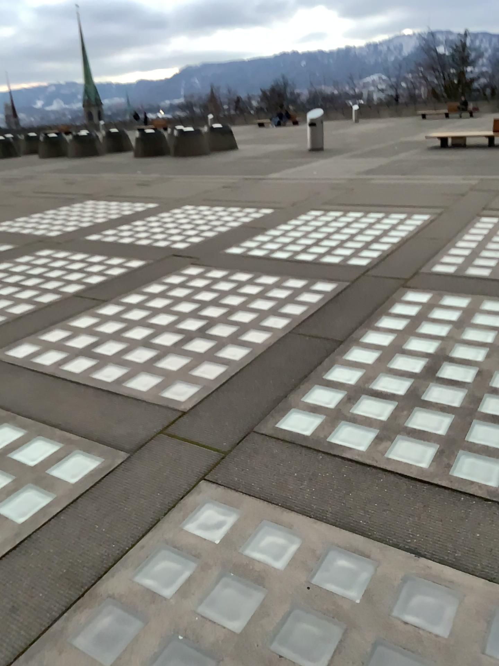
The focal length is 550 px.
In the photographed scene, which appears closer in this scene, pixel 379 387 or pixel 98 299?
pixel 379 387

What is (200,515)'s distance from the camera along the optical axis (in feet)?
6.98

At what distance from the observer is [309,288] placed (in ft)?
14.8

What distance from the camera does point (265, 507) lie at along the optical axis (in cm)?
214

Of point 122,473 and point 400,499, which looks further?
point 122,473

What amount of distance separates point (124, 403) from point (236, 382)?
62cm

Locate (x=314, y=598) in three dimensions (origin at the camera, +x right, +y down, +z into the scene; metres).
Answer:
(0.21, 0.86, 1.74)

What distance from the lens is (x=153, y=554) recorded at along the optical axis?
1.97 meters

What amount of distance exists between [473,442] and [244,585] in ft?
3.99

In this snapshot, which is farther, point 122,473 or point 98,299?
point 98,299

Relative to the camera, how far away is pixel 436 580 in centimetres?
178

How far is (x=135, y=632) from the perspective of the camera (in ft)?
5.51

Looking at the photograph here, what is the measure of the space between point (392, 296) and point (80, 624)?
315 centimetres

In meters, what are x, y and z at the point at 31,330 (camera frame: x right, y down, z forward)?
(-1.60, 0.03, 4.08)

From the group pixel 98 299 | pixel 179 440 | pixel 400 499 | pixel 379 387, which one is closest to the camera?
pixel 400 499

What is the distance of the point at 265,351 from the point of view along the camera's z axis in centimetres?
347

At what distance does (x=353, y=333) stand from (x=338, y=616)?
7.07 ft

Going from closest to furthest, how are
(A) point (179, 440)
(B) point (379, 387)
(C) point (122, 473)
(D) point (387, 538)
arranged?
(D) point (387, 538), (C) point (122, 473), (A) point (179, 440), (B) point (379, 387)

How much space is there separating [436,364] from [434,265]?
6.15 feet

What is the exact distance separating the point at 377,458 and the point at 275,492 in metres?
0.48

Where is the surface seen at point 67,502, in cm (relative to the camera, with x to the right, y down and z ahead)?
(-73, 71, 224)

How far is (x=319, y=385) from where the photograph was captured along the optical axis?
9.94ft

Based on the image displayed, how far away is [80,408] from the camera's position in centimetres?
296
